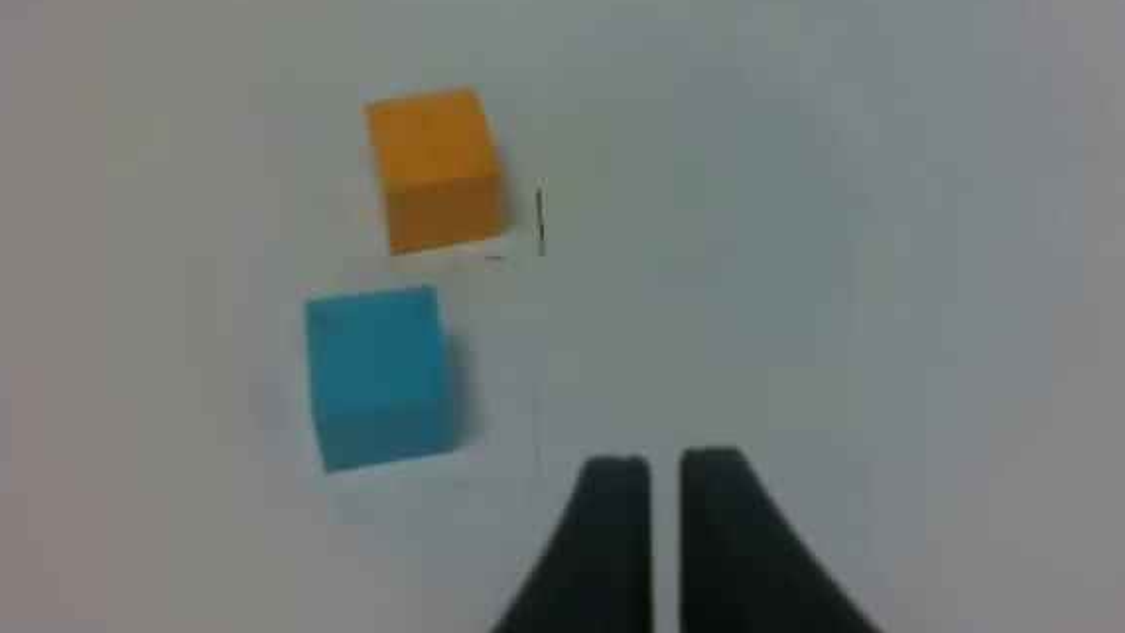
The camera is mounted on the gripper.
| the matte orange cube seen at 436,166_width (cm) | 4.1 |
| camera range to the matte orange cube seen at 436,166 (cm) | 40.6 |
